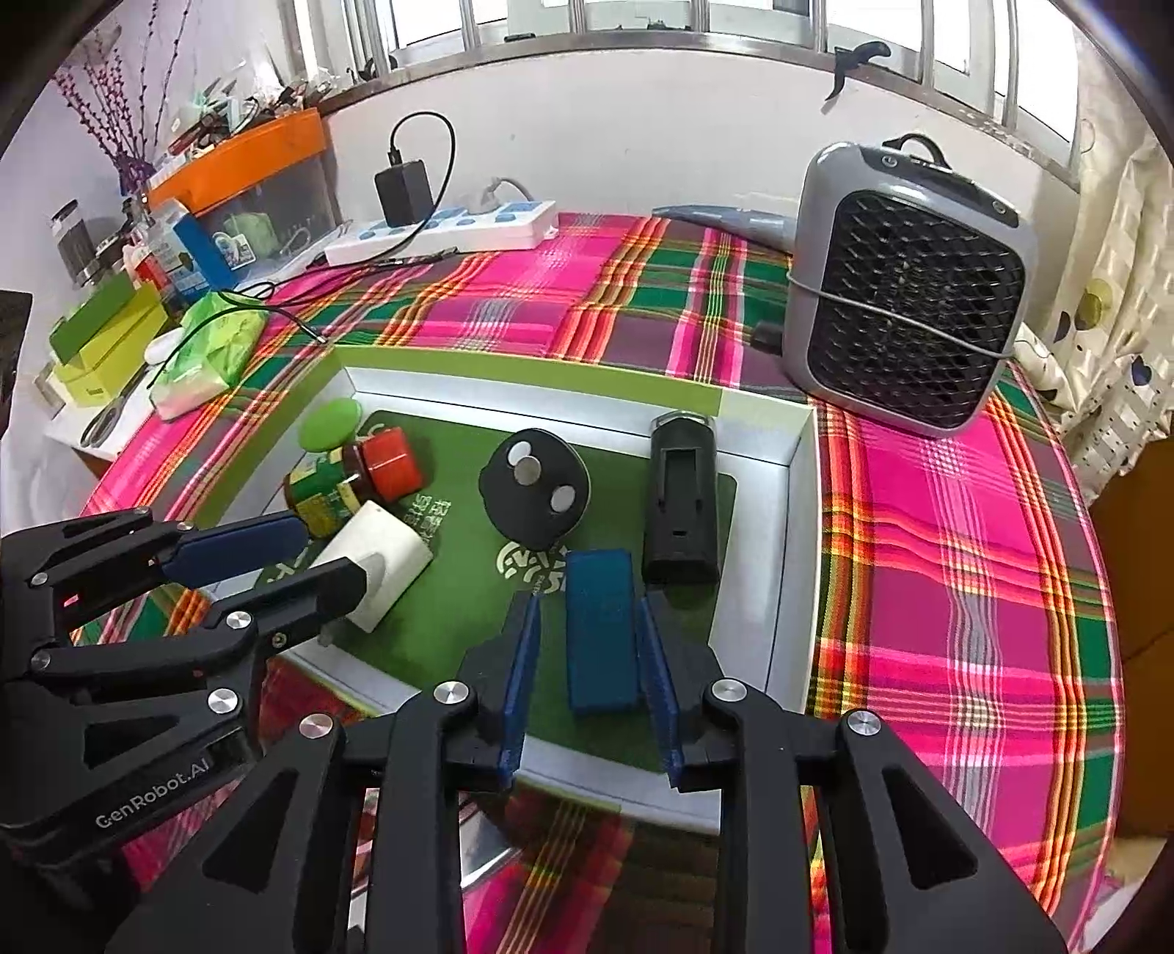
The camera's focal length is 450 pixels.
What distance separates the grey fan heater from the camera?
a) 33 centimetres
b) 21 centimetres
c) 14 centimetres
c
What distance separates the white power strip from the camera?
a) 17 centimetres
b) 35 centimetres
b
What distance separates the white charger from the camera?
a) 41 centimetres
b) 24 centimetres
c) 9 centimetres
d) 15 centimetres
d
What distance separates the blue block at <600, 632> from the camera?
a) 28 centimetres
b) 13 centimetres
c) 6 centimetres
b
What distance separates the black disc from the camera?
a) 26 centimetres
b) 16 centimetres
b
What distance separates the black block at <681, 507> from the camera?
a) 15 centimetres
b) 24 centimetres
a
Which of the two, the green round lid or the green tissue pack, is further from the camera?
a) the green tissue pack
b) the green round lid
a
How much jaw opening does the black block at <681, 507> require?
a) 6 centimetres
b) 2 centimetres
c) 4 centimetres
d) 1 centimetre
b
